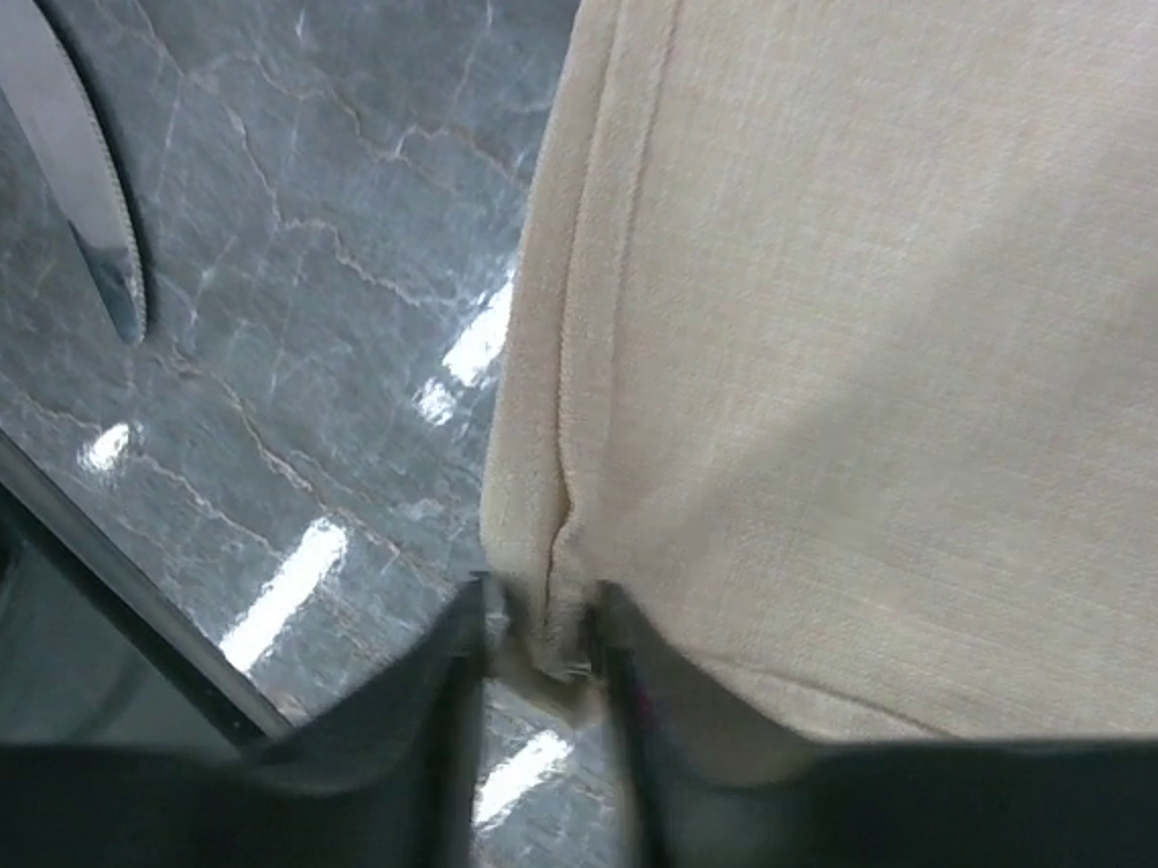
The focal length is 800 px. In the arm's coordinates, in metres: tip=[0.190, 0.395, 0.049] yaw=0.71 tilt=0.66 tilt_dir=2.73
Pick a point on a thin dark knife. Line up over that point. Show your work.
Thin dark knife: pixel (72, 163)
Spot straight below the gripper: (588, 548)
Gap right in the image ≈ -0.134 m
Gap up in the image ≈ 0.085 m
Image right, in the arm's axes = (cos(yaw), sin(yaw)) = (cos(0.71), sin(0.71)) = (0.758, 0.652)
Image up, in the arm's axes = (-sin(yaw), cos(yaw)) = (-0.652, 0.758)
Move = gap right × image right + gap up × image up = -0.134 × (0.758, 0.652) + 0.085 × (-0.652, 0.758) = (-0.157, -0.023) m
Goal = tip + move = (0.190, 0.395) + (-0.157, -0.023) = (0.033, 0.372) m
Distance to move = √((-0.157)² + (-0.023)²) = 0.159 m
Lined up before moving (within 0.02 m)? 0.159 ≥ 0.02, so no
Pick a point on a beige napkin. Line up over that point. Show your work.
Beige napkin: pixel (884, 366)
Spot straight below the gripper: (588, 548)
Gap right in the image ≈ 0.057 m
Gap up in the image ≈ 0.042 m
Image right, in the arm's axes = (cos(yaw), sin(yaw)) = (cos(0.71), sin(0.71)) = (0.758, 0.652)
Image up, in the arm's axes = (-sin(yaw), cos(yaw)) = (-0.652, 0.758)
Move = gap right × image right + gap up × image up = 0.057 × (0.758, 0.652) + 0.042 × (-0.652, 0.758) = (0.016, 0.069) m
Goal = tip + move = (0.190, 0.395) + (0.016, 0.069) = (0.206, 0.464) m
Distance to move = √(0.016² + 0.069²) = 0.071 m
Lined up before moving (within 0.02 m)? 0.071 ≥ 0.02, so no
